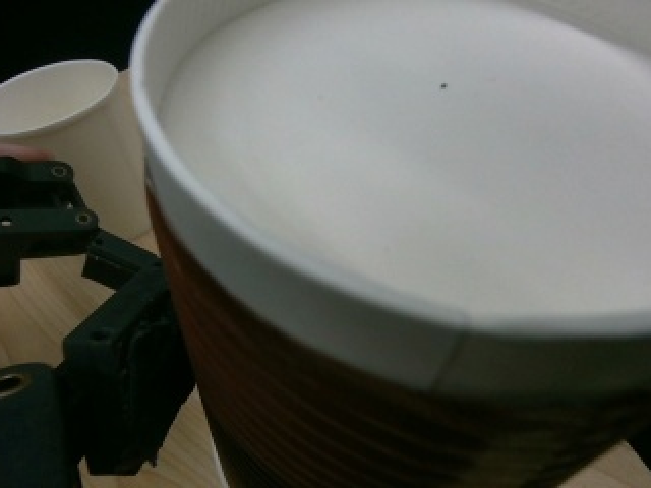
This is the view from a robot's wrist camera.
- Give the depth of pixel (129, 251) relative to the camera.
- Somewhere near 170 mm.
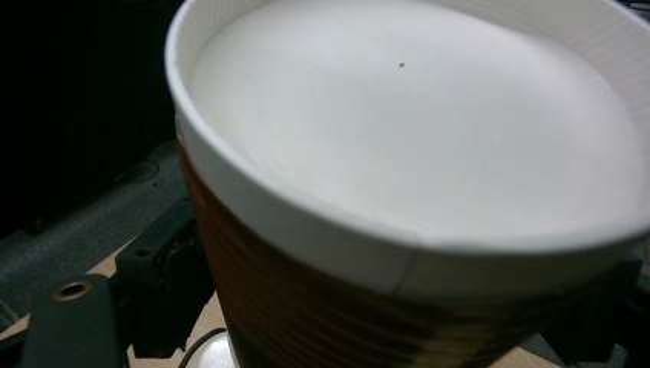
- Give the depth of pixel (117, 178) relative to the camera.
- Somewhere near 1611 mm.
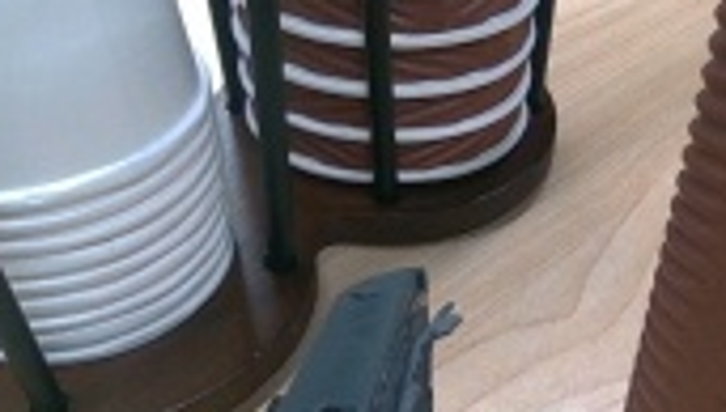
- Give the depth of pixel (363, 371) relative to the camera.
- Somewhere near 80 mm.
